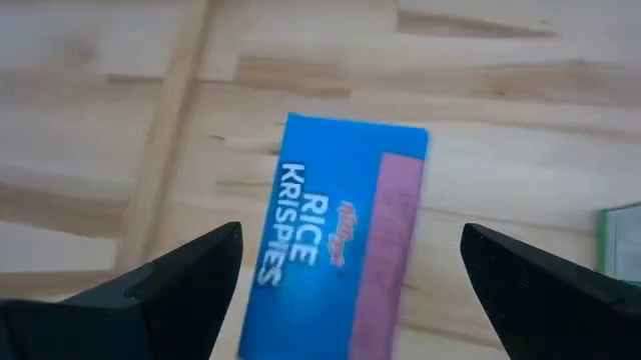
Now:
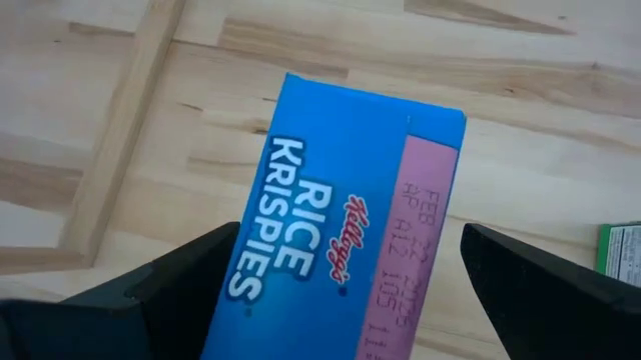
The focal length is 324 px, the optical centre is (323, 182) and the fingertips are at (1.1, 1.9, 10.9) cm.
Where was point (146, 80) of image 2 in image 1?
[176, 118]
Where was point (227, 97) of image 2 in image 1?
[246, 125]
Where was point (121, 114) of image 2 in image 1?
[157, 150]
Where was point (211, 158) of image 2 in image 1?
[236, 181]
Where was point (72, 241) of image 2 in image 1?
[124, 263]
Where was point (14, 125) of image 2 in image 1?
[68, 167]
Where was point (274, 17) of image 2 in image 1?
[282, 50]
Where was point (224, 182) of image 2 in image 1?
[249, 201]
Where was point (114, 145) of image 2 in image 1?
[153, 177]
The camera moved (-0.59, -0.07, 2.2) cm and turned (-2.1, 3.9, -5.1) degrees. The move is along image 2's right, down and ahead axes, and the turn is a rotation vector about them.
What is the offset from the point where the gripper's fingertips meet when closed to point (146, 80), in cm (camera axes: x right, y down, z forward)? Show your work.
Same point in image 1: (176, 118)
Lens distortion: small
Without the rotation = (176, 118) rotated by (2.1, -3.9, 5.1) degrees = (154, 89)
Disparity in y = 89 - 80 = 9 px, too small to triangulate
Depth by eye ~ 21.3 cm
Right of the camera ~ -11.8 cm
Down from the camera ~ -6.8 cm
From the fingertips = (right, down, depth) - fingertips = (-11.8, -6.8, 21.3) - (1.1, 1.9, 10.9) = (-12.9, -8.7, 10.4) cm
Between the fingers? no
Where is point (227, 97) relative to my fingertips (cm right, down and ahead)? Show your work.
Same point in image 1: (246, 125)
Lens distortion: small
Without the rotation = (246, 125) rotated by (2.1, -3.9, 5.1) degrees = (228, 104)
Disparity in y = 104 - 97 = 7 px, too small to triangulate
Depth by eye ~ 21.1 cm
Right of the camera = (x - centre x) * depth / focal length = (227 - 323) * 21.1 / 324 = -6.3 cm
Down from the camera = (y - centre y) * depth / focal length = (97 - 182) * 21.1 / 324 = -5.5 cm
From the fingertips = (right, down, depth) - fingertips = (-6.3, -5.5, 21.1) - (1.1, 1.9, 10.9) = (-7.4, -7.4, 10.2) cm
Between the fingers? no
